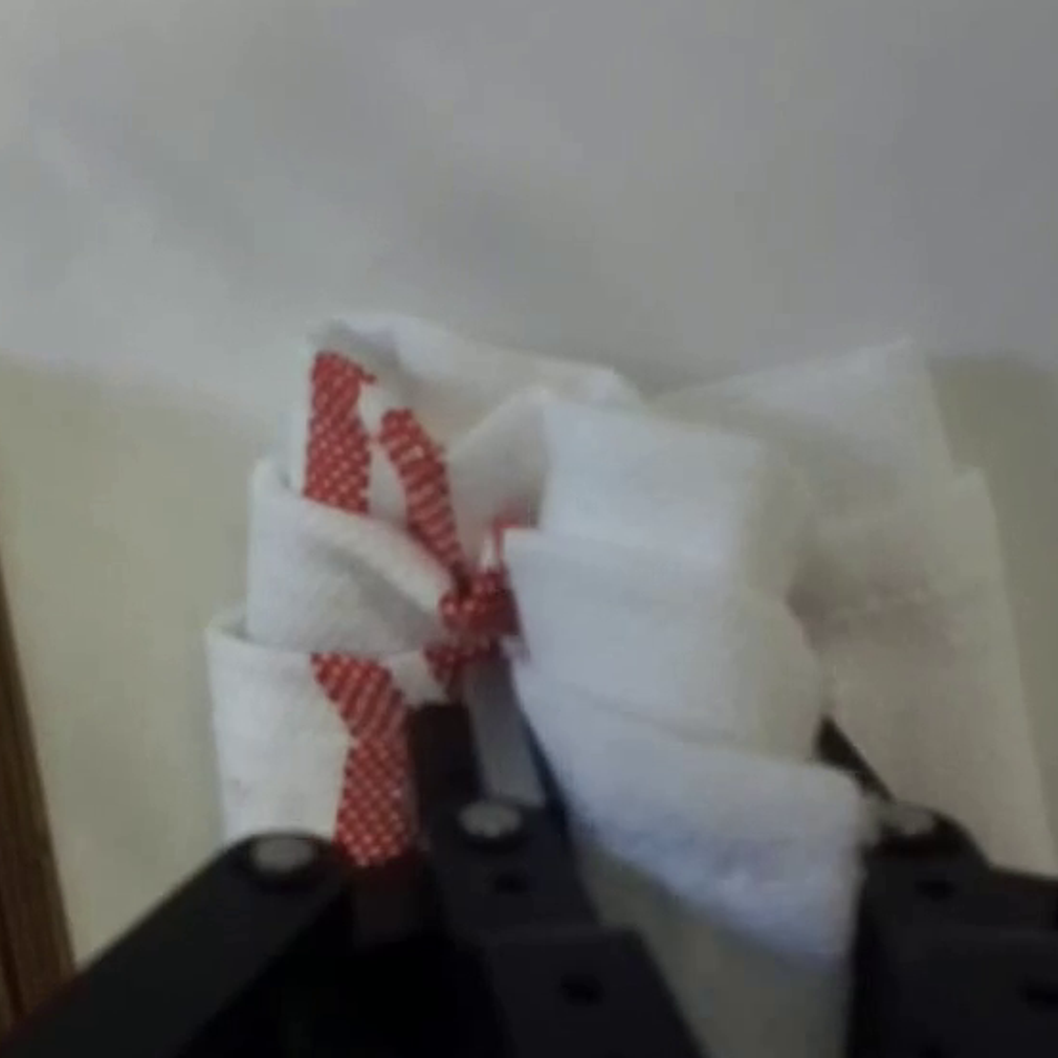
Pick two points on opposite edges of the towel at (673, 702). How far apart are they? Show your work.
Actual size ≈ 9.4 cm
Opposite edges: (211, 678), (1027, 721)
Size in the image = √((1027 - 211)² + (721 - 678)²) = 817 px
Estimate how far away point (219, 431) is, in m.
0.19
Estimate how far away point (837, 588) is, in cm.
15.8
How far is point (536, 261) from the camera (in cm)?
17.7
